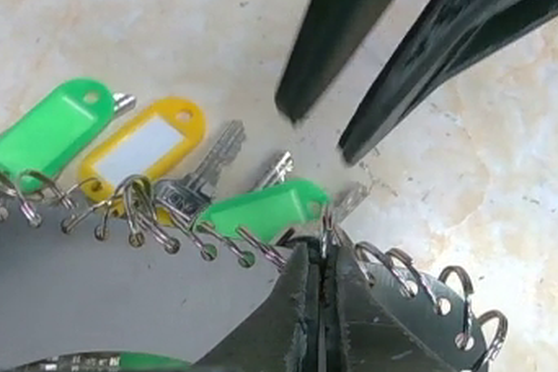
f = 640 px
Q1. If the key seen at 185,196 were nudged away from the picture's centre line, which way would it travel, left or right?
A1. Left

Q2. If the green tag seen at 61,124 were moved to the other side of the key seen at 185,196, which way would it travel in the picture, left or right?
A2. Right

